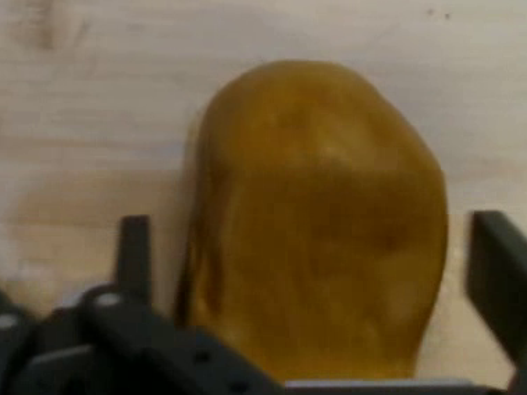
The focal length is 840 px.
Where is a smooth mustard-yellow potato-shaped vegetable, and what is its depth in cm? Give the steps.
Pixel: (313, 216)
Edge pixels: (193, 208), (447, 240)
Apparent size = sqrt((447 - 193)^2 + (240 - 208)^2) = 256 px
True size: about 5.6 cm
Distance from the camera = focal length * true size / apparent size = 840 * 5.6 / 256 = 18.4 cm
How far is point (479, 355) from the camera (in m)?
0.23
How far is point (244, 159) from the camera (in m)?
0.19
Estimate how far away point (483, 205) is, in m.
0.23
